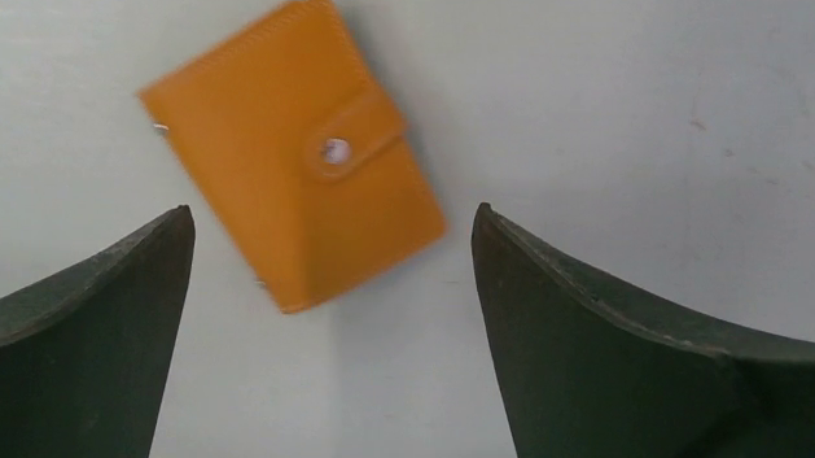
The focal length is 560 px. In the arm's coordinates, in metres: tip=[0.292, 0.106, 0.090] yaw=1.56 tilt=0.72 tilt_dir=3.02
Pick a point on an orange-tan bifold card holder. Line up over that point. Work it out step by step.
Orange-tan bifold card holder: at (276, 112)
Where the gripper would land: (315, 177)
Error right in the image ≈ -0.013 m
Error up in the image ≈ 0.023 m
Image right, in the arm's axes = (cos(yaw), sin(yaw)) = (cos(1.56), sin(1.56)) = (0.011, 1.000)
Image up, in the arm's axes = (-sin(yaw), cos(yaw)) = (-1.000, 0.011)
Move = error right × image right + error up × image up = -0.013 × (0.011, 1.000) + 0.023 × (-1.000, 0.011) = (-0.023, -0.013) m
Goal = tip + move = (0.292, 0.106) + (-0.023, -0.013) = (0.269, 0.093) m
Length of the move = √((-0.023)² + (-0.013)²) = 0.026 m
Already lined up (within 0.02 m)? 0.026 ≥ 0.02, so no
